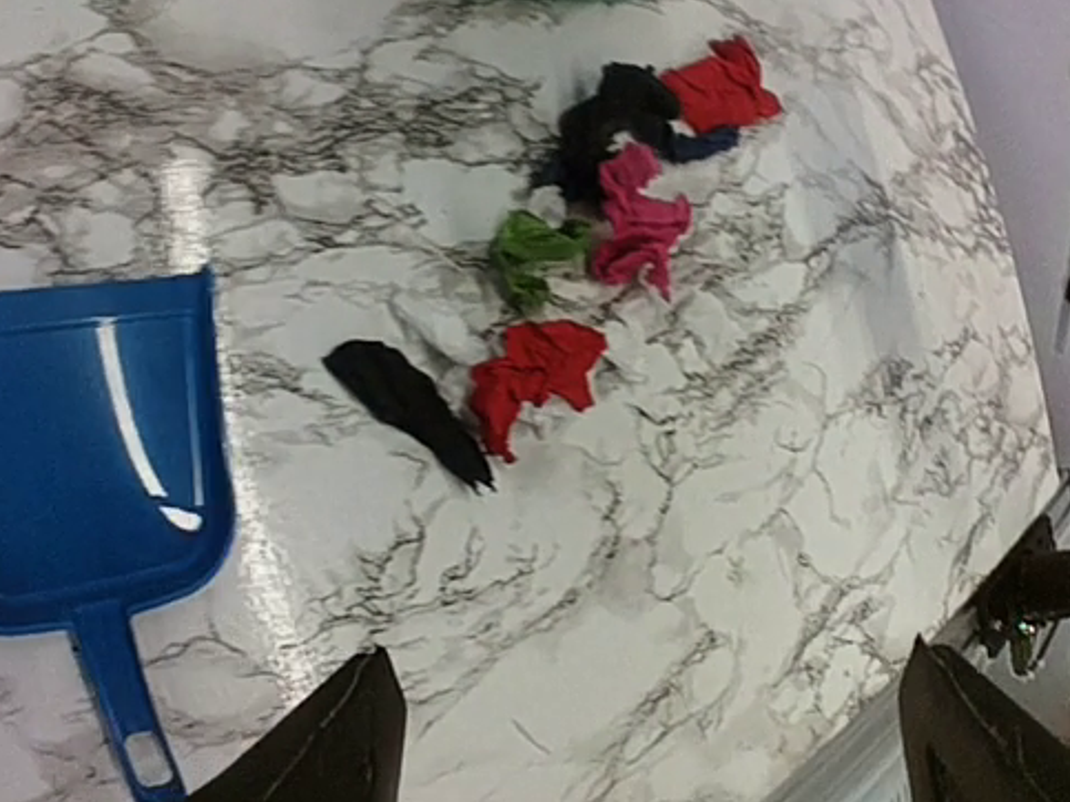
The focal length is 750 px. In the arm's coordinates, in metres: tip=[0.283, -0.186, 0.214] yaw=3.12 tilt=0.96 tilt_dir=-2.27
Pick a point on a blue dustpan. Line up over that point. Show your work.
Blue dustpan: pixel (78, 497)
Going straight down, the gripper lands at: (281, 564)
Gap right in the image ~ -0.077 m
Gap up in the image ~ 0.019 m
Image right, in the arm's axes = (cos(yaw), sin(yaw)) = (cos(3.12), sin(3.12)) = (-1.000, 0.022)
Image up, in the arm's axes = (-sin(yaw), cos(yaw)) = (-0.022, -1.000)
Move = gap right * image right + gap up * image up = -0.077 * (-1.000, 0.022) + 0.019 * (-0.022, -1.000) = (0.077, -0.021) m
Goal = tip + move = (0.283, -0.186) + (0.077, -0.021) = (0.360, -0.207) m
Length of the move = sqrt(0.077**2 + (-0.021)**2) = 0.080 m
Lined up to begin with (within 0.02 m)? 0.080 >= 0.02, so no
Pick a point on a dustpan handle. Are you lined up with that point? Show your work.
Dustpan handle: pixel (111, 667)
Going straight down, the gripper lands at: (281, 564)
Gap right in the image ~ -0.065 m
Gap up in the image ~ -0.037 m
Image right, in the arm's axes = (cos(yaw), sin(yaw)) = (cos(3.12), sin(3.12)) = (-1.000, 0.022)
Image up, in the arm's axes = (-sin(yaw), cos(yaw)) = (-0.022, -1.000)
Move = gap right * image right + gap up * image up = -0.065 * (-1.000, 0.022) + (-0.037) * (-0.022, -1.000) = (0.066, 0.036) m
Goal = tip + move = (0.283, -0.186) + (0.066, 0.036) = (0.349, -0.150) m
Length of the move = sqrt(0.066**2 + 0.036**2) = 0.075 m
Lined up (within 0.02 m)? 0.075 >= 0.02, so no
